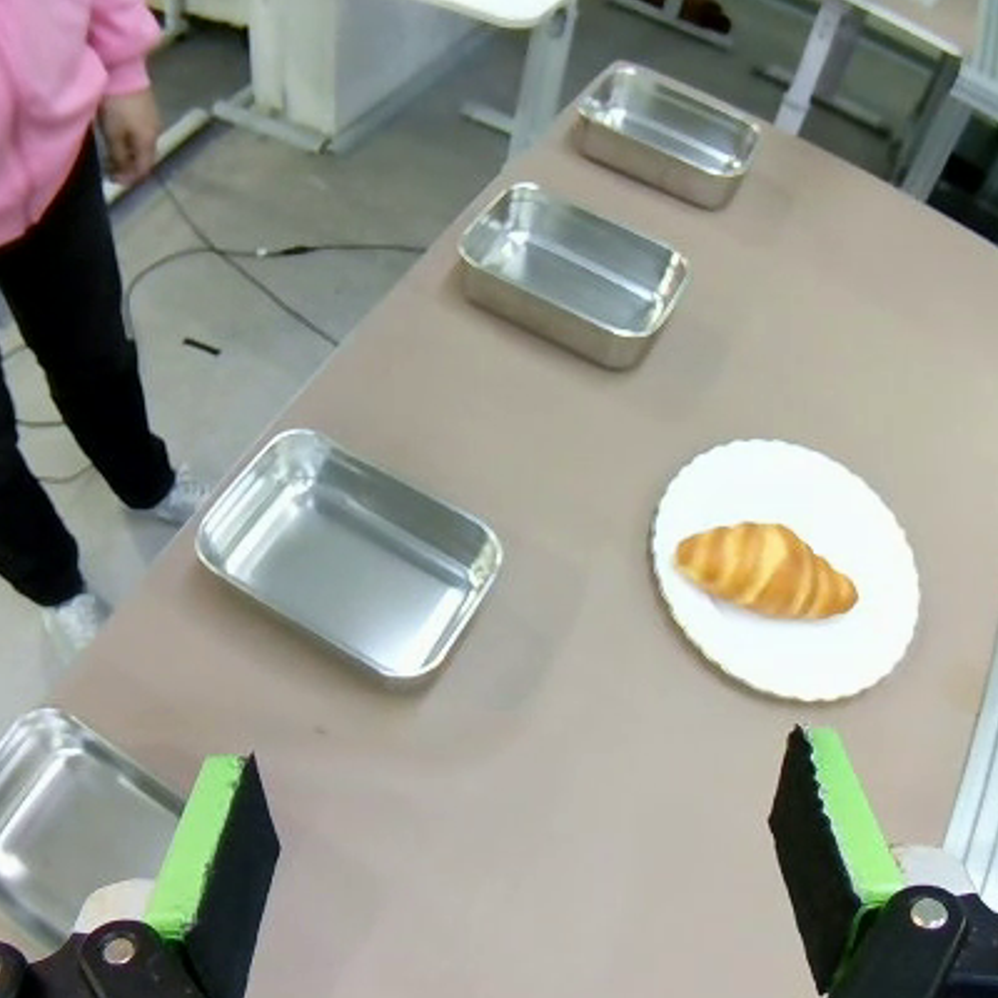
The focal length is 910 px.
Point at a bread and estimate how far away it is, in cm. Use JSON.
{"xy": [767, 570], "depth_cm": 62.2}
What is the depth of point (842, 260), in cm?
87.0
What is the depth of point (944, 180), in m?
2.35
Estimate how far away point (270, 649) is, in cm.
60.3
